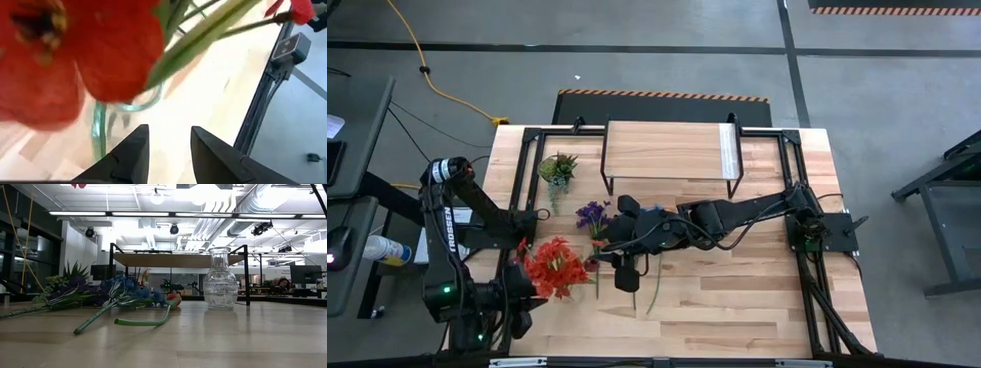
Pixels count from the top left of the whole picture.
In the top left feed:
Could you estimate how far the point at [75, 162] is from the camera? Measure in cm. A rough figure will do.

The depth is 25 cm.

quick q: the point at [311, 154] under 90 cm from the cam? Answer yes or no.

No.

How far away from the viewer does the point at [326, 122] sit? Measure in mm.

Roughly 1639 mm.

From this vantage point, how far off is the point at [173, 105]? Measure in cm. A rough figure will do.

About 32 cm from the camera.

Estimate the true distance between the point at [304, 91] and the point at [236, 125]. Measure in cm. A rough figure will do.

I get 161 cm.

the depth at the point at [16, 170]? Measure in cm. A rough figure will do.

I'd say 23 cm.

